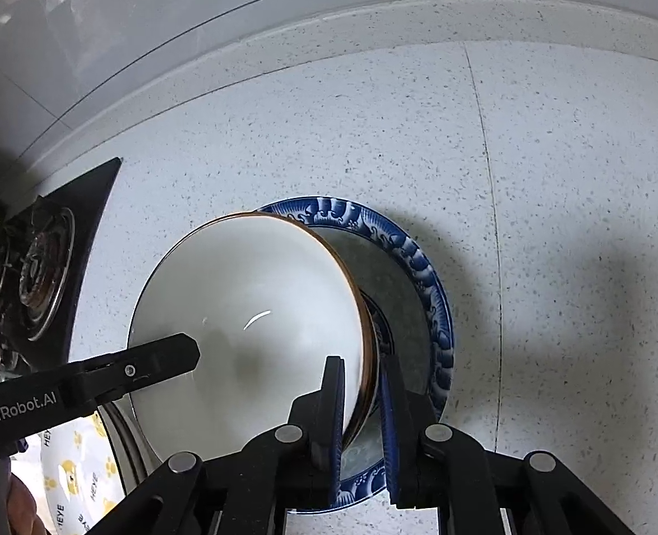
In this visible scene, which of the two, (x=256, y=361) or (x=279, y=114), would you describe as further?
(x=279, y=114)

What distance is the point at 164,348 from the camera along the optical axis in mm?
150

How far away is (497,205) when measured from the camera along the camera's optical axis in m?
0.212

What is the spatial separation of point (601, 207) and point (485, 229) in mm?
93

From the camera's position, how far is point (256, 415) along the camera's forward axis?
0.158m

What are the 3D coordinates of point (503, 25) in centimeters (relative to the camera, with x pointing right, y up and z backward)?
(15.8, 23.2, -23.3)

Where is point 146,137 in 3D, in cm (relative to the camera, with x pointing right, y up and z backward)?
(-25.1, 17.9, -39.9)

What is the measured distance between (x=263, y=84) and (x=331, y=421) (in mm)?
368

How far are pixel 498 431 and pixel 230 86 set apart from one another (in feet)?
1.412

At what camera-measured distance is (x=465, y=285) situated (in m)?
0.201

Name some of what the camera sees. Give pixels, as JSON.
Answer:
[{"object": "black stove", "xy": [44, 266]}]

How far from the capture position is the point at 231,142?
0.318 meters

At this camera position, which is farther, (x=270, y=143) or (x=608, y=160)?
(x=270, y=143)

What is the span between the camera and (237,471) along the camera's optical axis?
61mm

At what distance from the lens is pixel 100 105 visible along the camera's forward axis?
0.433 meters

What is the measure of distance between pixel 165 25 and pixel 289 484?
0.450 m

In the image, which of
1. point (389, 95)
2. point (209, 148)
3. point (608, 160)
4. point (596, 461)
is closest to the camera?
point (596, 461)

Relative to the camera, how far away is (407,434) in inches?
2.92
